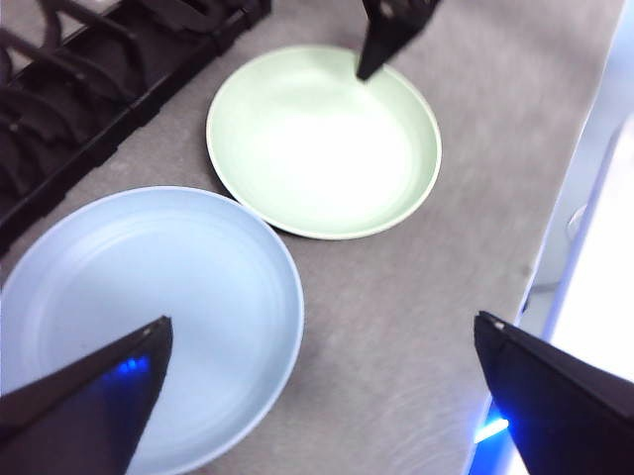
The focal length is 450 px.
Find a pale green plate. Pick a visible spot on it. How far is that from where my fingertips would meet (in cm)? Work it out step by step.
Where the fingertips would meet: pixel (324, 328), depth ≈ 13.3 cm
Pale green plate: pixel (331, 153), depth ≈ 40.7 cm
Ahead = object depth - fingertip depth = 40.7 - 13.3 = 27.4 cm
Right of the fingertips ≈ 0.6 cm
Down from the fingertips ≈ -10.3 cm
Total distance = √(ahead² + right² + down²) = √(27.4² + 0.6² + (-10.3)²) = 29.3 cm
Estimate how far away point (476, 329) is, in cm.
13.1
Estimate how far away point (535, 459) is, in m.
0.10
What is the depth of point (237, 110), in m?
0.41
